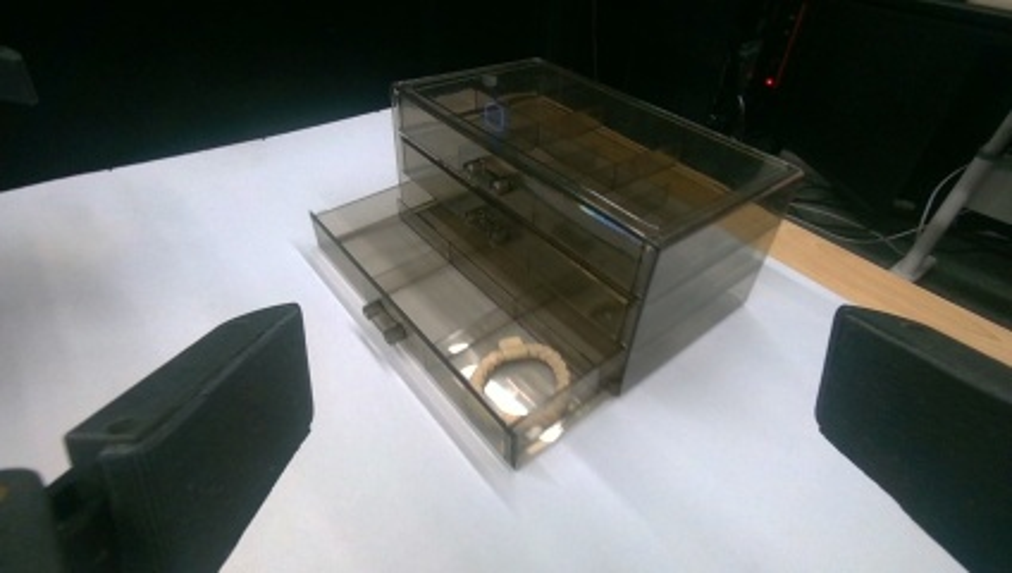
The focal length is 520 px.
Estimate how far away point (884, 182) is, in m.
1.373
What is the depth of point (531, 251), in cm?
30.0
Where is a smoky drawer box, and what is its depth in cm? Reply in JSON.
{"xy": [574, 225], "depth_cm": 26.3}
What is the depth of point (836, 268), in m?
0.418
